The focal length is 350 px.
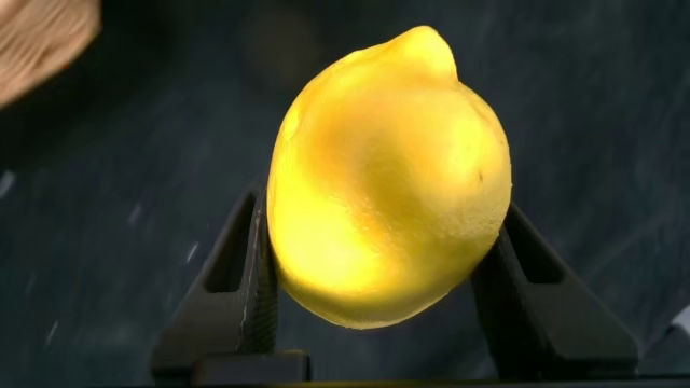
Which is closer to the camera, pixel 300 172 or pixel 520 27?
pixel 300 172

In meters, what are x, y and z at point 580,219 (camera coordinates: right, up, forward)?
(0.201, -0.022, 0.286)

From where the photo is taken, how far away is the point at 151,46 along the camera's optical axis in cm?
17.2

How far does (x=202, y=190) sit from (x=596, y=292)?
344 mm

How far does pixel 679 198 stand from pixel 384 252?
1.285ft

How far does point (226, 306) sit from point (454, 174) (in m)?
0.052

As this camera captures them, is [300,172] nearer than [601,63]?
Yes

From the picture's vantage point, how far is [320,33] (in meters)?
0.195

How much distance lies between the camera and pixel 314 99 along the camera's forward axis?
0.238ft

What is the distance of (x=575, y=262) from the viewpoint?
294 millimetres

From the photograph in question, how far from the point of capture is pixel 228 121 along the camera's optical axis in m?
0.189

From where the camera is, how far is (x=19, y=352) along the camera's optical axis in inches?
7.13

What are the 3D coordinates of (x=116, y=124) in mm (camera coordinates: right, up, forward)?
(-111, 34, 174)

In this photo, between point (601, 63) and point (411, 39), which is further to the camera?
point (601, 63)

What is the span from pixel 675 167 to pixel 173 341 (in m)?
0.412

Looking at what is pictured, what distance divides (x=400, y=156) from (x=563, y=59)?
0.252 meters

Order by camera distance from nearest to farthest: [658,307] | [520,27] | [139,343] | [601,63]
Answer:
1. [139,343]
2. [520,27]
3. [601,63]
4. [658,307]

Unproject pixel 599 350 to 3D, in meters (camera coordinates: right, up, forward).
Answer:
(0.046, -0.028, 0.061)

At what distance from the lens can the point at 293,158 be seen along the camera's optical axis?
7.2 cm

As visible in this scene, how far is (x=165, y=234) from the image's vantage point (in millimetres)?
191

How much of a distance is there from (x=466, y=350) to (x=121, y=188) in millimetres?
267

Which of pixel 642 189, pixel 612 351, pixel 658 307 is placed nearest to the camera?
pixel 612 351

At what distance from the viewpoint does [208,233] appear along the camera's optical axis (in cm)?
19.8
